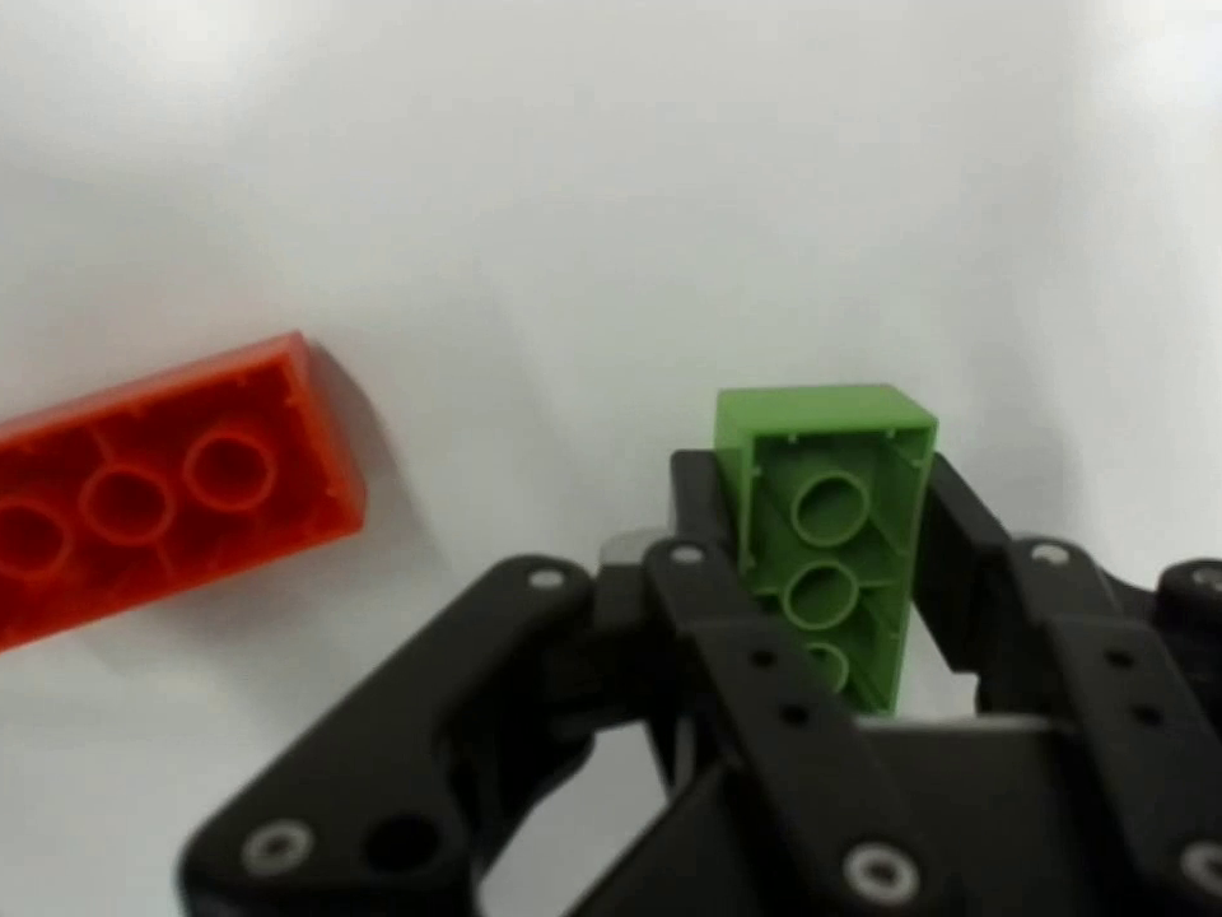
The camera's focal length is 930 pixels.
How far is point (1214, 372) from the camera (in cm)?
20.5
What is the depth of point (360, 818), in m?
0.081
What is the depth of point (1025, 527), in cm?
21.0
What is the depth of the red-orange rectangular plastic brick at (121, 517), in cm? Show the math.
Physical size ≈ 3.4 cm
Opposite edges: (82, 399), (149, 602)
Apparent size = √((149 - 82)² + (602 - 399)²) = 214 px
Depth = focal length × physical size / apparent size = 930 × 3.4 / 214 = 14.8 cm
